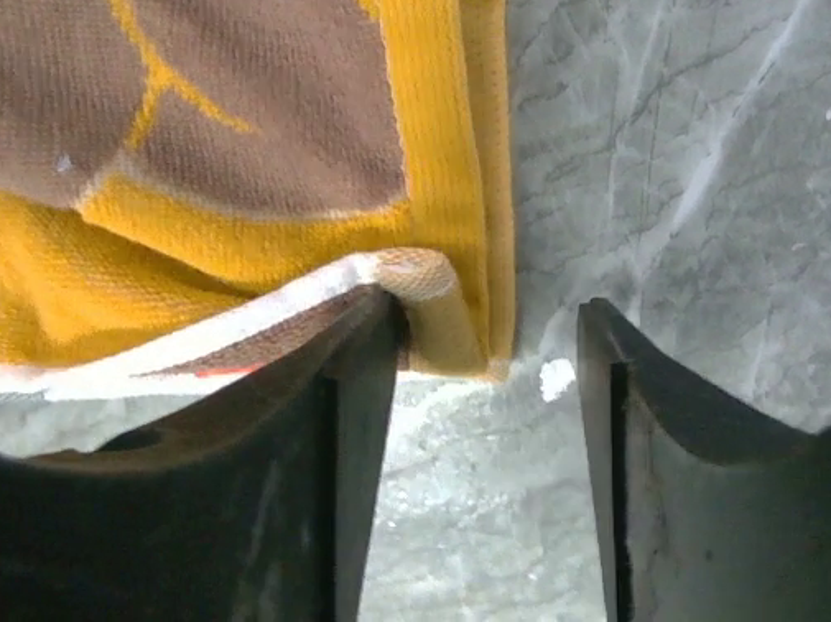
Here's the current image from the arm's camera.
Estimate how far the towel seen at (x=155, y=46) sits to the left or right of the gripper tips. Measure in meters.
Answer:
left: 0.065 m
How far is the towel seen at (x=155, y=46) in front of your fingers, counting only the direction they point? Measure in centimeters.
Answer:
approx. 3.5 cm
